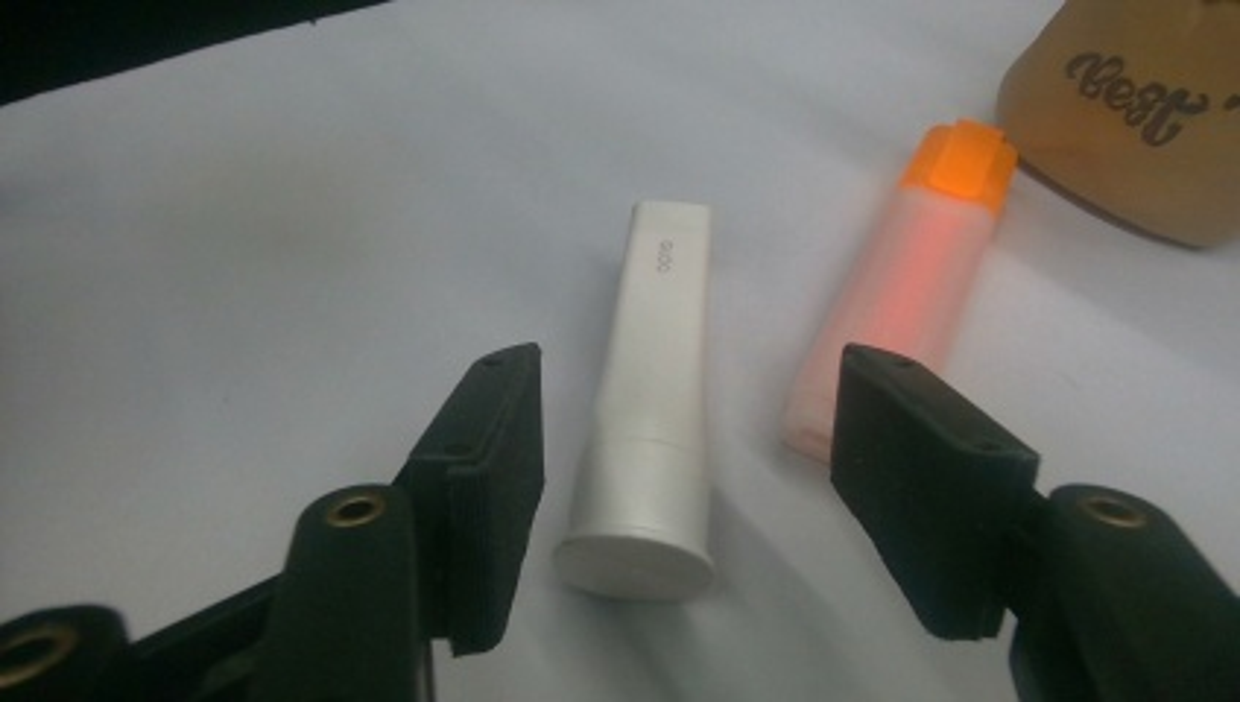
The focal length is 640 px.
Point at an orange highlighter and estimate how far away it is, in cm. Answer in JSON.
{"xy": [902, 299], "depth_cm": 14.1}
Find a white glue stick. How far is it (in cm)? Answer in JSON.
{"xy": [630, 554], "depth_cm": 10.2}
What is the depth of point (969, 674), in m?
0.11
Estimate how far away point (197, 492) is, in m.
0.13
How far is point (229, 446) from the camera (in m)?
0.14
